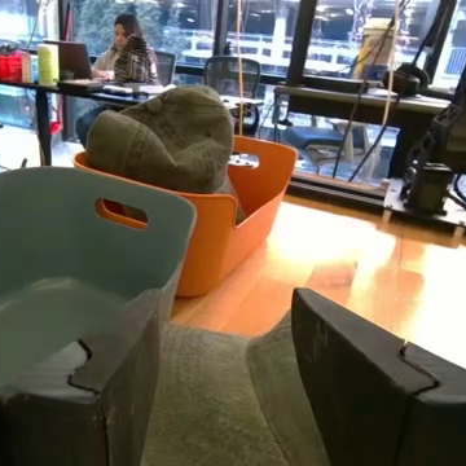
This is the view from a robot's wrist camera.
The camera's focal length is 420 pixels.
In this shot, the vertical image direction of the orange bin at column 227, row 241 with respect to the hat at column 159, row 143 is down.
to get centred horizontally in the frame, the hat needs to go right.
